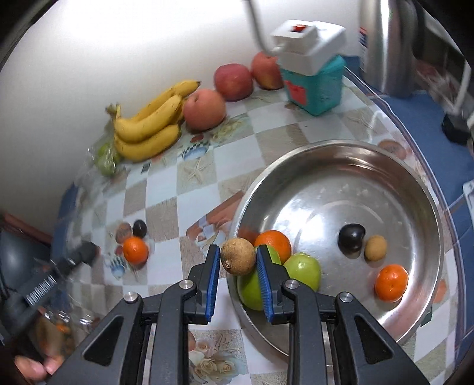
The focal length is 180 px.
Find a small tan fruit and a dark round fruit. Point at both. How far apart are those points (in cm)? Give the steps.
Small tan fruit: pixel (237, 251), depth: about 11.6 cm
Dark round fruit: pixel (351, 234), depth: about 14.4 cm
Gap in the image plane: about 10.7 cm
Depth gap = 14.4 - 11.6 = 2.8 cm
Distance = sqrt(gap in the image plane^2 + depth gap^2) = sqrt(10.7^2 + 2.8^2) = 11.1 cm
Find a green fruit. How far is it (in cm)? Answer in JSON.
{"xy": [303, 268], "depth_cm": 13.6}
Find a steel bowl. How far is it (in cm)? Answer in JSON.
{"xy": [323, 186], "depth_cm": 19.0}
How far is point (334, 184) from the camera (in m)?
0.186
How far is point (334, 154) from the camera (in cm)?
17.6
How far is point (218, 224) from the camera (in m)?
0.220
